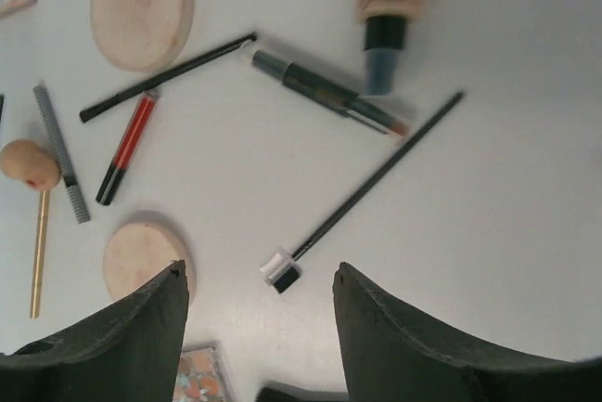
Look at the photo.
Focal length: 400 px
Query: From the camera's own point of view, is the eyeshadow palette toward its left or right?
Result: left
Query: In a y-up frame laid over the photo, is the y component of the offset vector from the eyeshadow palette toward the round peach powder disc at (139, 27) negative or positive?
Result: positive
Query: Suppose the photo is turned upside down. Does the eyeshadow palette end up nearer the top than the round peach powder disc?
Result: yes
